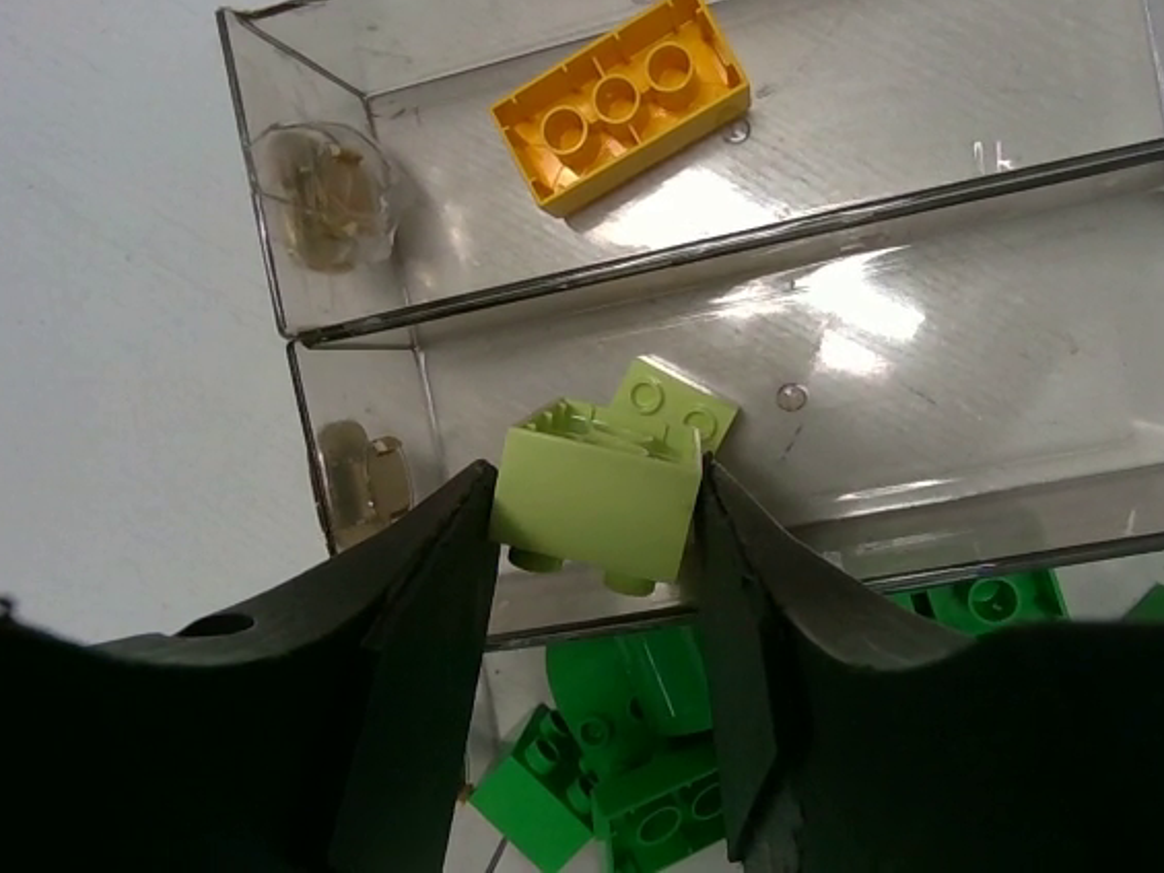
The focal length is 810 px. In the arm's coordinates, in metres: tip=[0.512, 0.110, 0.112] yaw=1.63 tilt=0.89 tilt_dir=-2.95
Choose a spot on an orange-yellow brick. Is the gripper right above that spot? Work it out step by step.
Orange-yellow brick: pixel (619, 97)
Going straight down, the gripper lands at: (596, 480)
Offset right in the picture ≈ -0.009 m (measured parallel to the ground, though from here the point appears right of the landing spot)
Offset up in the picture ≈ 0.097 m
Picture right, in the arm's axes = (cos(yaw), sin(yaw)) = (cos(1.63), sin(1.63)) = (-0.059, 0.998)
Picture up, in the arm's axes = (-sin(yaw), cos(yaw)) = (-0.998, -0.059)
Move = offset right * picture right + offset up * picture up = -0.009 * (-0.059, 0.998) + 0.097 * (-0.998, -0.059) = (-0.096, -0.015) m
Goal = tip + move = (0.512, 0.110) + (-0.096, -0.015) = (0.416, 0.095) m
Distance to move = sqrt((-0.096)^2 + (-0.015)^2) = 0.097 m
Lined up (within 0.02 m)? 0.097 >= 0.02, so no
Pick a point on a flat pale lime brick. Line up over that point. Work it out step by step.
Flat pale lime brick: pixel (672, 404)
Going straight down, the gripper lands at: (596, 480)
Offset right in the picture ≈ 0.007 m
Offset up in the picture ≈ 0.013 m
Picture right, in the arm's axes = (cos(yaw), sin(yaw)) = (cos(1.63), sin(1.63)) = (-0.059, 0.998)
Picture up, in the arm's axes = (-sin(yaw), cos(yaw)) = (-0.998, -0.059)
Move = offset right * picture right + offset up * picture up = 0.007 * (-0.059, 0.998) + 0.013 * (-0.998, -0.059) = (-0.013, 0.006) m
Goal = tip + move = (0.512, 0.110) + (-0.013, 0.006) = (0.499, 0.116) m
Distance to move = sqrt((-0.013)^2 + 0.006^2) = 0.014 m
Lined up before the move (within 0.02 m)? 0.014 < 0.02, so yes
